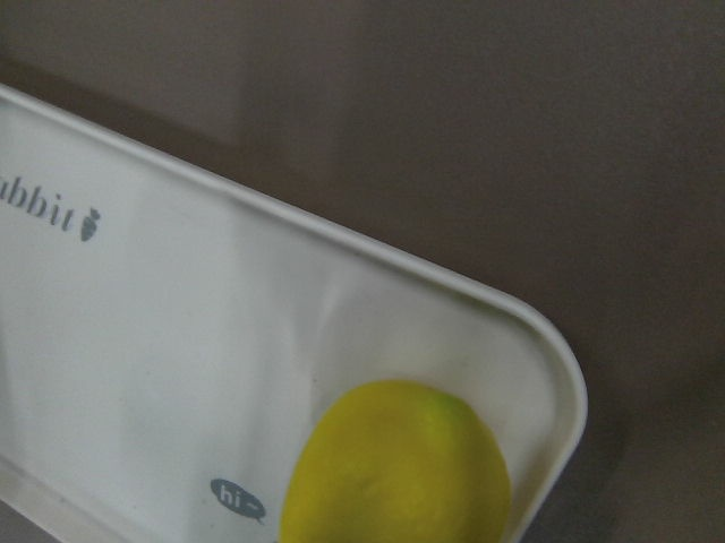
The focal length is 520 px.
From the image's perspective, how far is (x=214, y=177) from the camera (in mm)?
175

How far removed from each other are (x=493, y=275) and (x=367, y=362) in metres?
0.054

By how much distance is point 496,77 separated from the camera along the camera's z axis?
0.143 m

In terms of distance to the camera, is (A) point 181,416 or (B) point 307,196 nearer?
(B) point 307,196

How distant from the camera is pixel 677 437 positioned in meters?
0.155

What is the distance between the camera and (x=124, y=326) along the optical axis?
0.221 metres

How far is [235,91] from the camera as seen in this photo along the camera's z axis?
173 mm

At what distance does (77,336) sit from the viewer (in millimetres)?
234

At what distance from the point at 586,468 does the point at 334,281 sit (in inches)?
4.00

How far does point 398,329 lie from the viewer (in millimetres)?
174

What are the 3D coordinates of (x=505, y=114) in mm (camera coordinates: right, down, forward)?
(39, -43, 145)

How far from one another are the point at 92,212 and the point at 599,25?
0.617ft

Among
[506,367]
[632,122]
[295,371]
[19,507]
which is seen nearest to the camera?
[632,122]

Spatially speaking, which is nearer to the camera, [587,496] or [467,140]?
[467,140]

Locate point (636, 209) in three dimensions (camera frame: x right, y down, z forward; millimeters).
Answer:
(73, -16, 140)

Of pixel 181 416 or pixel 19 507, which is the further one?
pixel 19 507

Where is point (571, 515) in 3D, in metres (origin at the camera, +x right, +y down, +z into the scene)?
(0.070, 0.082, 0.175)

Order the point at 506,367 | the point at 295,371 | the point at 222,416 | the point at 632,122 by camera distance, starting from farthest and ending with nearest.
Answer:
the point at 222,416 → the point at 295,371 → the point at 506,367 → the point at 632,122

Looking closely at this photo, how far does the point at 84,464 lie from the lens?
10.38 inches

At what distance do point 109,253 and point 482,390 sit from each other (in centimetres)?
15.4

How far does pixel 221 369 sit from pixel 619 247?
0.490 ft

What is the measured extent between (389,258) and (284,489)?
0.383ft

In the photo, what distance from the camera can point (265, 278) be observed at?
187mm
